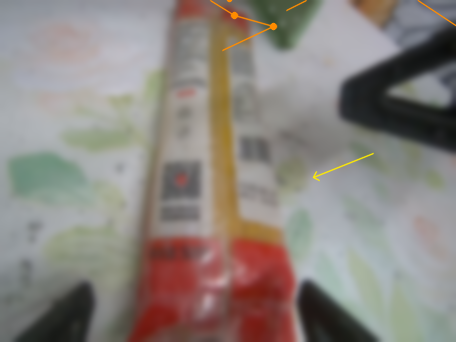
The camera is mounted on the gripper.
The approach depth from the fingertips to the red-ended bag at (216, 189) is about 4.4cm.
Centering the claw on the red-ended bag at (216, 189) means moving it 1.2cm right and 2.7cm up.
